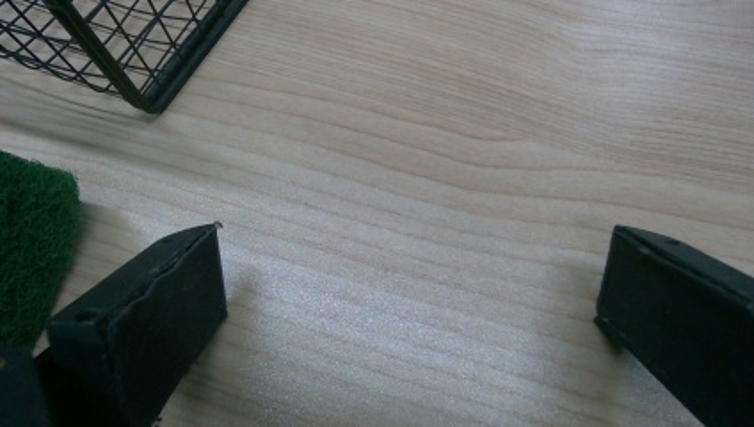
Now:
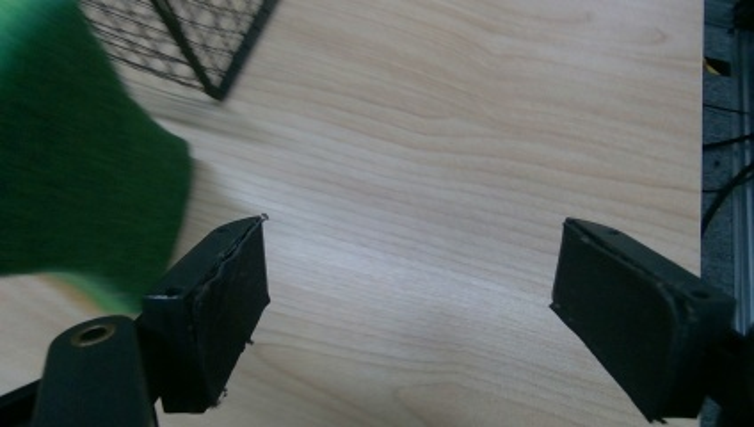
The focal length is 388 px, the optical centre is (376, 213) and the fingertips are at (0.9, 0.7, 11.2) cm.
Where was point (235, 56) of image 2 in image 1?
[183, 51]
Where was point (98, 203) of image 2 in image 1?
out of view
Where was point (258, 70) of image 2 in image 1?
[217, 70]
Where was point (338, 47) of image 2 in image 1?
[341, 39]
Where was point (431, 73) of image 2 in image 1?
[485, 75]
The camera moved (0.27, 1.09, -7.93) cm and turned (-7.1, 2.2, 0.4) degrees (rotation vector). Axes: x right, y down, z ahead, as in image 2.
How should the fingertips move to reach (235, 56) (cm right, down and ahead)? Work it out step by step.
In image 1: (183, 51)
Lens distortion: small
Without the rotation = (183, 51) rotated by (7.1, -2.2, -0.4) degrees = (150, -12)
Disparity in x = 150 − 235 = -85 px
Pixels from centre = 150 − 376 = -226 px
Depth = (focal length × move right − pixels from centre × move ahead) / disparity = (388 × 0.27 − (-226) × (-7.93)) / (-85) = (104.76 − 1792.18) / (-85) = -1687.42 / (-85) = 19.9 cm
Right of the camera = (x − centre x) × depth / focal length = (235 − 376) × 19.9 / 388 = -7.2 cm
Down from the camera = (y − centre y) × depth / focal length = (56 − 213) × 19.9 / 388 = -8.1 cm
From the fingertips = (right, down, depth) − fingertips = (-7.2, -8.1, 19.9) − (0.9, 0.7, 11.2) = (-8.1, -8.8, 8.7) cm
Would closing now pinch that exact spot? no
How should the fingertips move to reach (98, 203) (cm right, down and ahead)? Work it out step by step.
In image 1: out of view, so can't triangulate
Estimated depth ≈ 12.2 cm
Right of the camera = (x − centre x) × depth / focal length = (98 − 376) × 12.2 / 388 = -8.7 cm
Down from the camera = (y − centre y) × depth / focal length = (203 − 213) × 12.2 / 388 = -0.3 cm
From the fingertips = (right, down, depth) − fingertips = (-8.7, -0.3, 12.2) − (0.9, 0.7, 11.2) = (-9.6, -1.0, 1.0) cm
Would closing now pinch that exact spot? no
